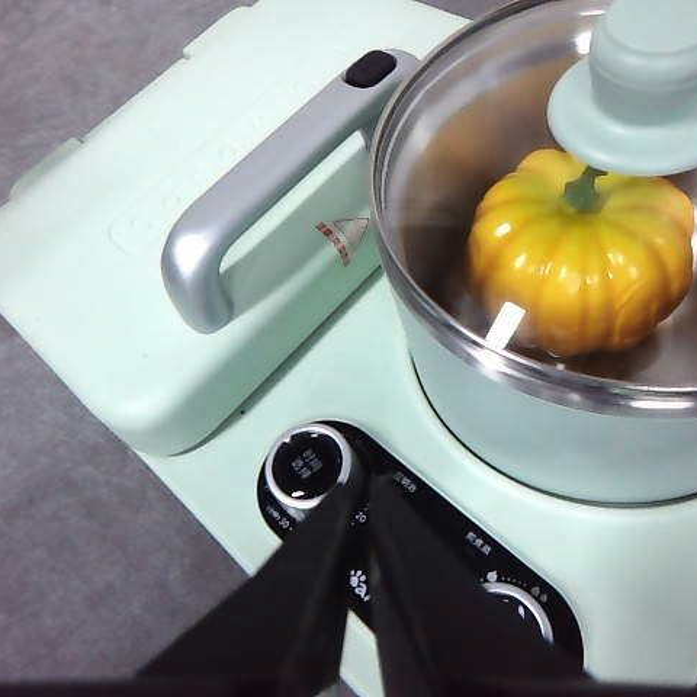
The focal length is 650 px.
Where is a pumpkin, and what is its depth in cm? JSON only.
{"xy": [581, 259], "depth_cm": 22.6}
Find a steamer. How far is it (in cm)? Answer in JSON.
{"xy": [607, 421], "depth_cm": 16.9}
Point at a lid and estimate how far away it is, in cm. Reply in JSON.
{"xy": [648, 80], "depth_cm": 15.7}
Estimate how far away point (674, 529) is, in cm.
22.4
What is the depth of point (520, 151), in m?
0.257
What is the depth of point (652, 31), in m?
0.155
